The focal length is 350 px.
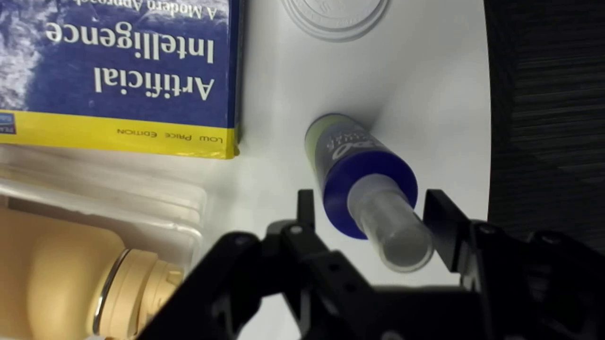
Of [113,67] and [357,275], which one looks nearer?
[357,275]

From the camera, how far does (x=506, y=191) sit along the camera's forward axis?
1.212 m

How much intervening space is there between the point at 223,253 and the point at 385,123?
23.0cm

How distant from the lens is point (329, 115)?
0.296 m

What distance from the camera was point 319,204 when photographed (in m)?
0.324

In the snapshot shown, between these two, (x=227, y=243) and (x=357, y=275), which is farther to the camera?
(x=227, y=243)

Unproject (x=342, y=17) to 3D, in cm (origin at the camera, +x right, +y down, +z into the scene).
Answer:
(2.9, -12.2, 27.5)

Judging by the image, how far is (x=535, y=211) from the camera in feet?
4.083

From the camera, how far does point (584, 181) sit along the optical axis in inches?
48.09

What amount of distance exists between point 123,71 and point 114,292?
158 mm

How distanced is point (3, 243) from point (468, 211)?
1.244 ft

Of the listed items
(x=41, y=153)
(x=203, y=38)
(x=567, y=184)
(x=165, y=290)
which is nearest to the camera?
(x=203, y=38)

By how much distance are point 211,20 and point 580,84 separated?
51.15 inches

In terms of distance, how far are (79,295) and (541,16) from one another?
129.7 centimetres

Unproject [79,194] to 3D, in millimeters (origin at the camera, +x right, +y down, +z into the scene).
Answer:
(-197, 20, 303)

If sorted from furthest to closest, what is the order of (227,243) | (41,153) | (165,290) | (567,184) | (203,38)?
(567,184), (41,153), (165,290), (203,38), (227,243)

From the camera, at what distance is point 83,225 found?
0.939 ft

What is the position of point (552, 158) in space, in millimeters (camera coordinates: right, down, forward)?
(844, -43, 1186)

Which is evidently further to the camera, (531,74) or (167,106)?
(531,74)

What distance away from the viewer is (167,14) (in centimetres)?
23.0

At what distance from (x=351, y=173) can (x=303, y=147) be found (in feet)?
0.411

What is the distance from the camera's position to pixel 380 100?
0.985 feet

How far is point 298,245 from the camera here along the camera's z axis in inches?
4.47
